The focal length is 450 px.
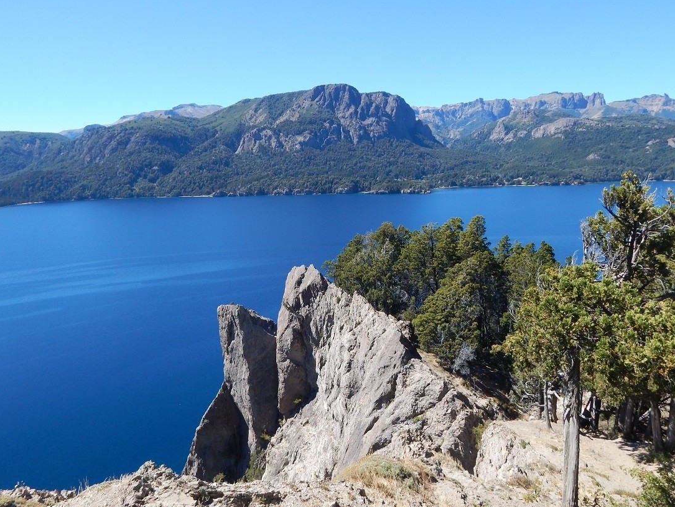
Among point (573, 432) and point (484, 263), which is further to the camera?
point (484, 263)

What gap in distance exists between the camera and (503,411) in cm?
3317

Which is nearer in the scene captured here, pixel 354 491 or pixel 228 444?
pixel 354 491

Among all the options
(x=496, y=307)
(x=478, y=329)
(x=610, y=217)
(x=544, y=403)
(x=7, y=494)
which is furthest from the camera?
(x=496, y=307)

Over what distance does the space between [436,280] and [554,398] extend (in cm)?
2316

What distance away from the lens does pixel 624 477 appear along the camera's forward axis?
21.4 meters

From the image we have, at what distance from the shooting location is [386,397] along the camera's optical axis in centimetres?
2807

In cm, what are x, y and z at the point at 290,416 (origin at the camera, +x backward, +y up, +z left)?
(-4025, -1462, 418)

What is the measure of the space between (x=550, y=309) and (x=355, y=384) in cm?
1886

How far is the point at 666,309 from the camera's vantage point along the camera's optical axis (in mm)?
21071

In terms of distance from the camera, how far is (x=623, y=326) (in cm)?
1489

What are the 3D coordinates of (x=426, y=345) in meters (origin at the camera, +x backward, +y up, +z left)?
(-41.08, -8.48, -8.11)

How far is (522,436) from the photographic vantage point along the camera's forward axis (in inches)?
989

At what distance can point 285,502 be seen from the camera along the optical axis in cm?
1598

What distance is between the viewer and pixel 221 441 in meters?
43.4

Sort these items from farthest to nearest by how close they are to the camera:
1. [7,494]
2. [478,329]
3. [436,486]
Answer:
[478,329] → [436,486] → [7,494]

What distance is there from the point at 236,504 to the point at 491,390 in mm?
28173

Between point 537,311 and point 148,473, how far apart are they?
15.9 metres

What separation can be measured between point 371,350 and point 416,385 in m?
5.78

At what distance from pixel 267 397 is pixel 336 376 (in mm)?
10014

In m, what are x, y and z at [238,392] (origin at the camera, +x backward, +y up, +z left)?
(-42.98, -13.28, 9.45)

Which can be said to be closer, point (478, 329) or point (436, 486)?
point (436, 486)

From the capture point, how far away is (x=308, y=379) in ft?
133
